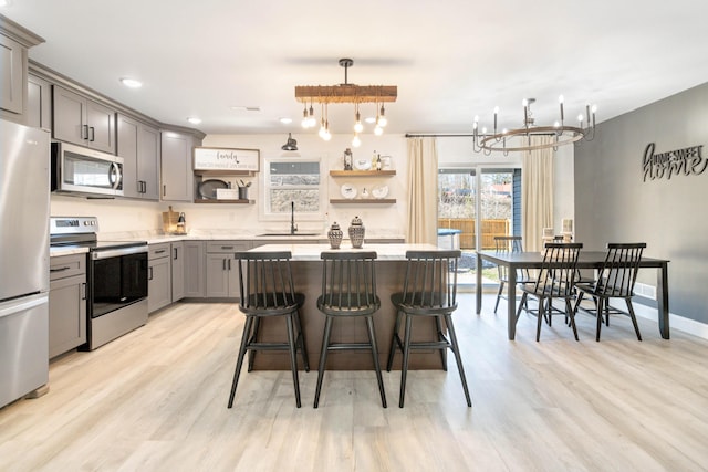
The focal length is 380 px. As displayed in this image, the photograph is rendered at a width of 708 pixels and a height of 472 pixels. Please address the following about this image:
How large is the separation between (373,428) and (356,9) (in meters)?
2.49

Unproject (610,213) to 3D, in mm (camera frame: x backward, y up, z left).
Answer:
(-4918, 288, -3332)

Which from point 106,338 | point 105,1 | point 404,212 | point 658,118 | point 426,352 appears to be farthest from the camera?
point 404,212

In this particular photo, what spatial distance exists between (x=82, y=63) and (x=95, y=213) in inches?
68.9

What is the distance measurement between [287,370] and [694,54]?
407 cm

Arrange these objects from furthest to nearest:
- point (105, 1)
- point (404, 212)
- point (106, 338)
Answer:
point (404, 212), point (106, 338), point (105, 1)

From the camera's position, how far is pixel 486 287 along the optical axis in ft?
19.3

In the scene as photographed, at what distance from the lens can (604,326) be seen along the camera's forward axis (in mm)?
4078

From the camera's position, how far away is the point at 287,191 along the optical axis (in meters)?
5.76

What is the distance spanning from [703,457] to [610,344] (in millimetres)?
1799

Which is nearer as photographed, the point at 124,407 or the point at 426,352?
the point at 124,407

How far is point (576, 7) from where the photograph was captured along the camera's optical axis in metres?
2.33

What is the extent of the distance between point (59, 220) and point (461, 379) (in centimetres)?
344

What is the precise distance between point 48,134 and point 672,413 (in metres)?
4.28

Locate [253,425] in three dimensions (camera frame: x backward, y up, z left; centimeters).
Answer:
(-213, -107, 56)

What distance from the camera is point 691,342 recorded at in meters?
3.55

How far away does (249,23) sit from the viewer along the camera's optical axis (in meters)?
2.53

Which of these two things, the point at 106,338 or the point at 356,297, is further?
the point at 106,338

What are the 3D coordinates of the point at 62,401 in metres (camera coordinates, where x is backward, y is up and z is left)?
(-2.42, -1.06, 1.87)

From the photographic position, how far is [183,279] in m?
5.09

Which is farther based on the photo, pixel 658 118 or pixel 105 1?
pixel 658 118

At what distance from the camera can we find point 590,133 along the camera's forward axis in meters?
5.20

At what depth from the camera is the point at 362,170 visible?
17.8 feet
